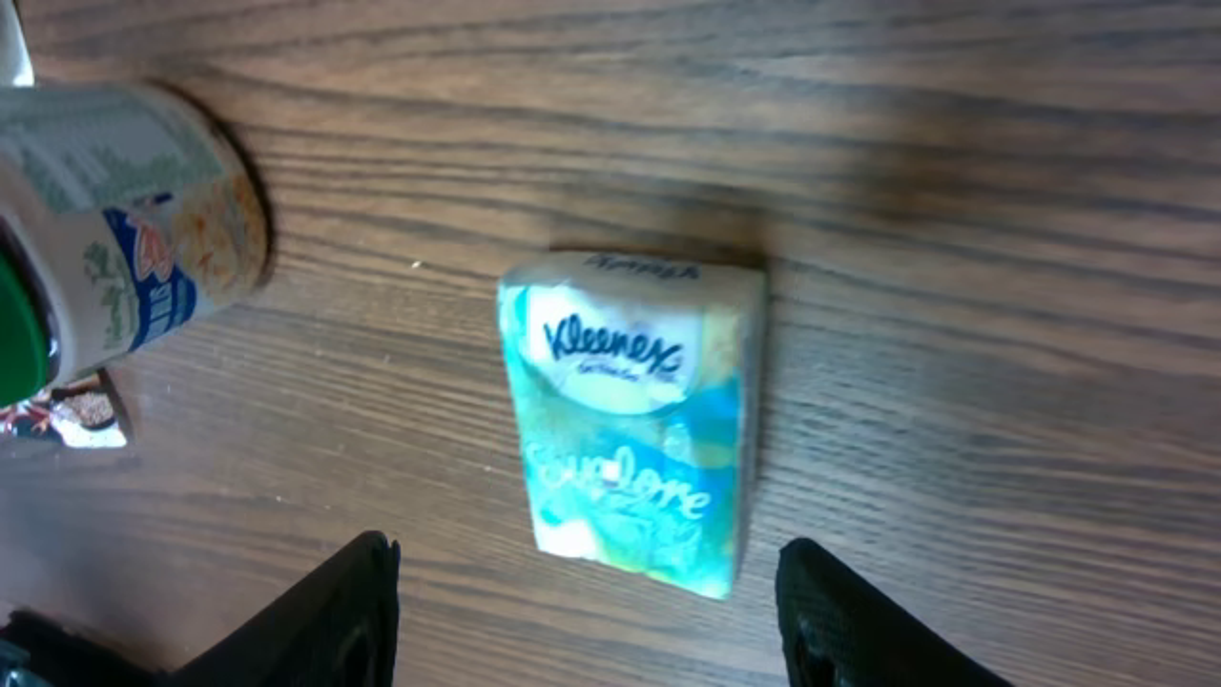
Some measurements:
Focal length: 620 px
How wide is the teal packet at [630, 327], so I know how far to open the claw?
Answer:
Maybe 5.2cm.
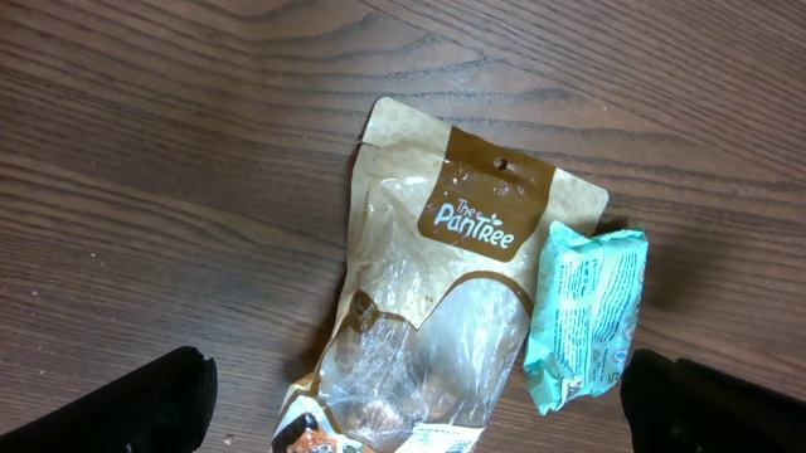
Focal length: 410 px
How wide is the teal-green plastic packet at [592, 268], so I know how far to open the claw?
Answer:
Maybe 5.8cm.
